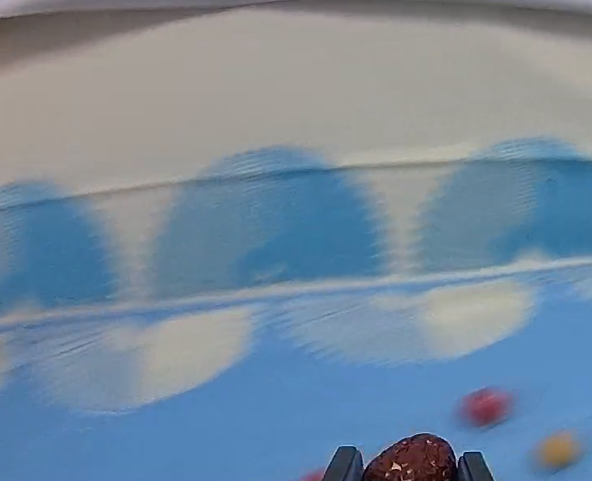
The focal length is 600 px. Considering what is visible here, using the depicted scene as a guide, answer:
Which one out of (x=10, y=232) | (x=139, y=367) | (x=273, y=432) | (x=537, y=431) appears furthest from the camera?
(x=10, y=232)

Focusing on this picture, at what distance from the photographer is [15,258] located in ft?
2.209

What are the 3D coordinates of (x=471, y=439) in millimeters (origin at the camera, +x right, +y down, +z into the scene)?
(130, 150, 424)

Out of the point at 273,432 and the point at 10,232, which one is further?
the point at 10,232

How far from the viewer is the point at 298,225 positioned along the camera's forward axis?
2.229ft

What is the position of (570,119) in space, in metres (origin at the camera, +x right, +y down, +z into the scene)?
(0.318, -0.153, 0.656)

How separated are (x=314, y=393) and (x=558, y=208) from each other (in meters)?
0.374

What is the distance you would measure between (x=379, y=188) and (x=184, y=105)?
0.241 m

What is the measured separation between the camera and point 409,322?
0.610 meters

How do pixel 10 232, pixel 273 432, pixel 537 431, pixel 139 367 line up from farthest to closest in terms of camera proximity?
pixel 10 232, pixel 139 367, pixel 273 432, pixel 537 431

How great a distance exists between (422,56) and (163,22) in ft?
0.971

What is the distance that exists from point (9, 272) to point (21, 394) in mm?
150

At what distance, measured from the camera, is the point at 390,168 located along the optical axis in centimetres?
67.1

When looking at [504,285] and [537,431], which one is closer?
[537,431]

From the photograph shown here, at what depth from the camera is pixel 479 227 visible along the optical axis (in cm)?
67.7

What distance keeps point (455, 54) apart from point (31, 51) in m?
0.499

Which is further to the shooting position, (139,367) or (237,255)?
(237,255)

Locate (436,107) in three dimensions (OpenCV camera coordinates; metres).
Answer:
(0.154, -0.153, 0.660)

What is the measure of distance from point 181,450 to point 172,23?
454 mm

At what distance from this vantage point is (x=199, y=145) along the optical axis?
668mm

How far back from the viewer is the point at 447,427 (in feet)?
1.458

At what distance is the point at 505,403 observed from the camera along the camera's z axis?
0.433m

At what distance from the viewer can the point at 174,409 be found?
1.763 ft
